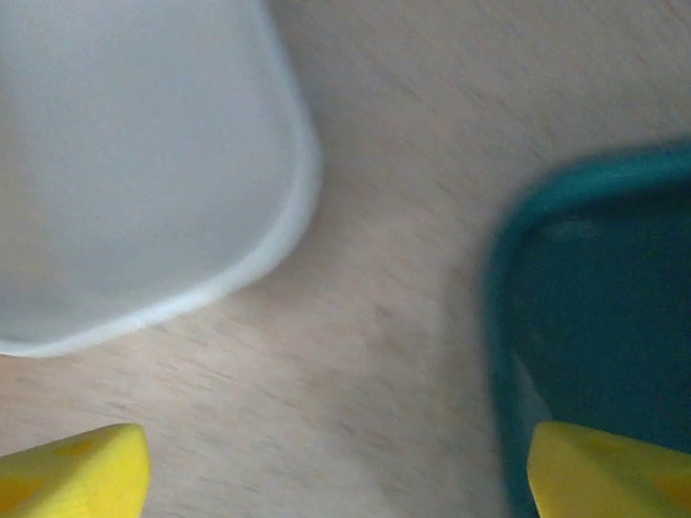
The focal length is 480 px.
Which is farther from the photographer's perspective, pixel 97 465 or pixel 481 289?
pixel 481 289

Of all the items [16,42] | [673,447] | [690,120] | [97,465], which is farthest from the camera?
[16,42]

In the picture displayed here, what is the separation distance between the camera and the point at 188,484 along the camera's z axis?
0.736ft

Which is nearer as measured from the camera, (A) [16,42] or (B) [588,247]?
(B) [588,247]

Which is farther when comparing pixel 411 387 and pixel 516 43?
pixel 516 43

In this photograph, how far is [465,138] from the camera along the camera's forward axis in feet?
0.785

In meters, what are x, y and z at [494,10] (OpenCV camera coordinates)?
(0.076, -0.127, 0.249)

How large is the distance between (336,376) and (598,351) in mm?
119

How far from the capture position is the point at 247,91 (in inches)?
9.84

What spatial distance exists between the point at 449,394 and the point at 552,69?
0.167 meters

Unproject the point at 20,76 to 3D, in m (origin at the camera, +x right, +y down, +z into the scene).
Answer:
(-0.176, -0.099, 0.254)

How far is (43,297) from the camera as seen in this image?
0.217 metres

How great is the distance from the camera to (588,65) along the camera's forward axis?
0.787 feet

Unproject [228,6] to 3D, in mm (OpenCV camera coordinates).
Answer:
(-63, -136, 259)

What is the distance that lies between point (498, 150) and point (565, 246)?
0.182 ft

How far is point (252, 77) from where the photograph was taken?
0.823 ft

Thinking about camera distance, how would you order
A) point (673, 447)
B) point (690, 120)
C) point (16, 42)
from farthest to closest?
point (16, 42), point (690, 120), point (673, 447)

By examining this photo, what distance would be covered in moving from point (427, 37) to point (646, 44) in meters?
0.105

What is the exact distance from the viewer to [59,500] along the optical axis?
0.206ft

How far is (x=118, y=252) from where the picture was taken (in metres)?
0.242

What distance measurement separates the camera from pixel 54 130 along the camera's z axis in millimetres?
254

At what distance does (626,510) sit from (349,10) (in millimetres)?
255

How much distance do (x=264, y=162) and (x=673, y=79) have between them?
7.95 inches
